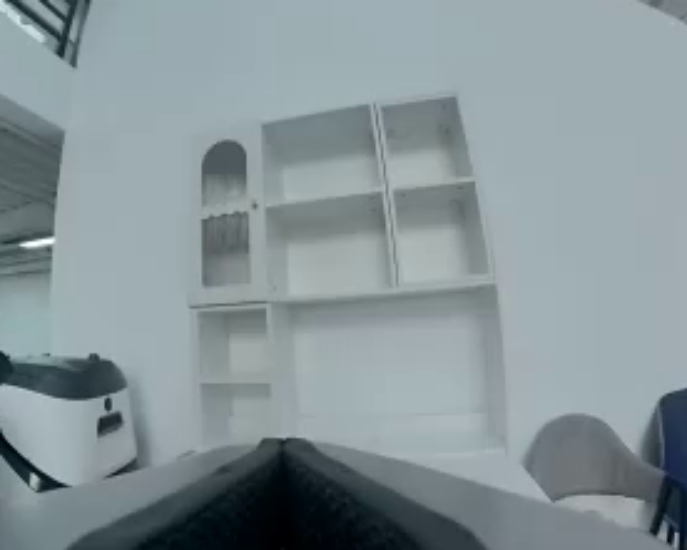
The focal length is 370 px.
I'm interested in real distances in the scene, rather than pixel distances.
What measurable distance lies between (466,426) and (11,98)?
264.0cm

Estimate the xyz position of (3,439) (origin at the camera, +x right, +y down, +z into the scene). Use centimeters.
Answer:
(-107.0, 55.9, 86.8)

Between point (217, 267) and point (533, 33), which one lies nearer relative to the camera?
point (217, 267)

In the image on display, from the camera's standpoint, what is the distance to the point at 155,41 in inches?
68.34

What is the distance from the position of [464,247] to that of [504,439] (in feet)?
2.16

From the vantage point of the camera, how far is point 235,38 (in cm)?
163.9

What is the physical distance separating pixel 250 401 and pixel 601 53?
2115 millimetres

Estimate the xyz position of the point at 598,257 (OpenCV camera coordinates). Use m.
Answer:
(0.947, -0.055, 1.293)

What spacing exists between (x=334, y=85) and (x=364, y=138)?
303mm

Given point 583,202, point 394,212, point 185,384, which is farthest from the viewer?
point 185,384

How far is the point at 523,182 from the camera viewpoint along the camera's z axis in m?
1.36

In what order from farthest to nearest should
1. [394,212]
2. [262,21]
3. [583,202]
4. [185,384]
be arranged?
[262,21], [185,384], [583,202], [394,212]

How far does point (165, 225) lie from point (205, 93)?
684mm

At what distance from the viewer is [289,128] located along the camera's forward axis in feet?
4.36

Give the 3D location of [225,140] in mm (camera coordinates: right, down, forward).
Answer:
(-427, -497, 1280)

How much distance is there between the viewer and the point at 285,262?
4.567ft

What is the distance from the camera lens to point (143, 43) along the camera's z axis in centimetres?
175.5

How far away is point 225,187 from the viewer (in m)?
1.26

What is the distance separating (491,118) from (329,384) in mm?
1208

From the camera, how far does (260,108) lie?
155.5cm

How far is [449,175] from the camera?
1.41 meters

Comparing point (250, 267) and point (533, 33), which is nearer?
point (250, 267)
